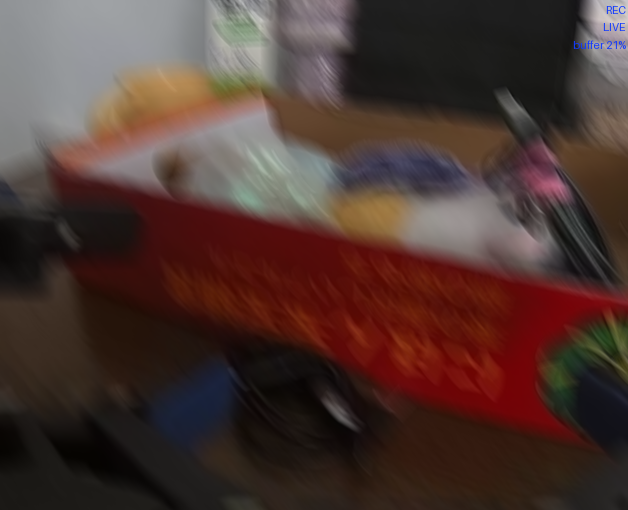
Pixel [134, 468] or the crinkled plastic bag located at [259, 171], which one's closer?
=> When the crinkled plastic bag located at [259, 171] and pixel [134, 468] are compared by distance to the camera, the closer is pixel [134, 468].
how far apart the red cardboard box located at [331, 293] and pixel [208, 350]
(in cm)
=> Between the red cardboard box located at [331, 293] and pixel [208, 350], the distance is 7.3 cm.
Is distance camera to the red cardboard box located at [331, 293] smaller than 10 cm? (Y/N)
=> N
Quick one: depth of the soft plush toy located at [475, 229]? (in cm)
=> From the viewpoint of this photo, the soft plush toy located at [475, 229] is 21.7 cm away.
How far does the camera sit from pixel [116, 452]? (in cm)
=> The distance from the camera to pixel [116, 452] is 7.6 cm.
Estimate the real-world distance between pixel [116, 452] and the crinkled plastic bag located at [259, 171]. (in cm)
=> A straight line from pixel [116, 452] to the crinkled plastic bag located at [259, 171] would be 15.5 cm long.
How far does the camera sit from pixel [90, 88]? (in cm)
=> Seen from the camera, pixel [90, 88] lies at a depth of 105.7 cm.
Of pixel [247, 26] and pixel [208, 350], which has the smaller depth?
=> Between pixel [247, 26] and pixel [208, 350], the one closer to the camera is pixel [208, 350].
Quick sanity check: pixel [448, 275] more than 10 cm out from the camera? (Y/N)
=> Y
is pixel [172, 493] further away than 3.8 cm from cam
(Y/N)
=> Y
